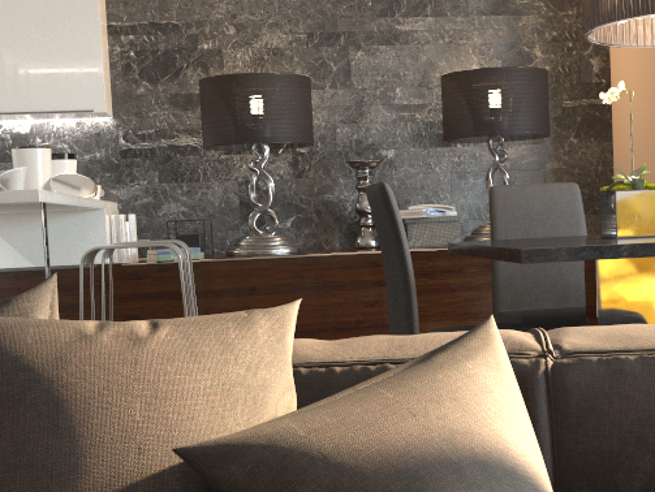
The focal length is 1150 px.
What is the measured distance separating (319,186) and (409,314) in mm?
3297

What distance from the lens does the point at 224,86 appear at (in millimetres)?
5969

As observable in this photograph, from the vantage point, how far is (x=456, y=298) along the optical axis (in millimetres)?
5959

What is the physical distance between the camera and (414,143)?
21.8 feet

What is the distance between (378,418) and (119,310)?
4541 millimetres

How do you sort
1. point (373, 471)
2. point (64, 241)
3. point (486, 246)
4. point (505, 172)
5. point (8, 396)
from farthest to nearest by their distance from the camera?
1. point (505, 172)
2. point (64, 241)
3. point (486, 246)
4. point (8, 396)
5. point (373, 471)

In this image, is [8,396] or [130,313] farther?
[130,313]

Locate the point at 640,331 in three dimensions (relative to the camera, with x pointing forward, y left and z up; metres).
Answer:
(1.70, -0.47, -0.13)

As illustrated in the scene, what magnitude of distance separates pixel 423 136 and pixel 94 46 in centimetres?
188

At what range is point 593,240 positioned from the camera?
11.5 feet

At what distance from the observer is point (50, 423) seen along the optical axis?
1.45 metres

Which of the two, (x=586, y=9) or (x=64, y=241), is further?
(x=64, y=241)

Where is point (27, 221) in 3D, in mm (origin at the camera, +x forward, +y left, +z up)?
(5769, 1463, 114)

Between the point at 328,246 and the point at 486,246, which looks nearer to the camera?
the point at 486,246

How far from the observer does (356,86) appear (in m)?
6.60

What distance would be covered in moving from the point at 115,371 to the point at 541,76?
4.98 metres

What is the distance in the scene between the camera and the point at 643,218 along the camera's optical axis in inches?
139

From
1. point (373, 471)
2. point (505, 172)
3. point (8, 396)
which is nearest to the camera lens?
point (373, 471)

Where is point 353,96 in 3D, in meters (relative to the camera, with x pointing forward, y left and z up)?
(6.60, -0.15, 0.85)

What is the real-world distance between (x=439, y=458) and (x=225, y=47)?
5395 millimetres

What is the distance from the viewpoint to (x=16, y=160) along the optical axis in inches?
232

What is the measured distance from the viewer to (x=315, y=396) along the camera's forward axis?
64.4 inches

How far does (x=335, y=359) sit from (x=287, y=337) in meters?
0.10
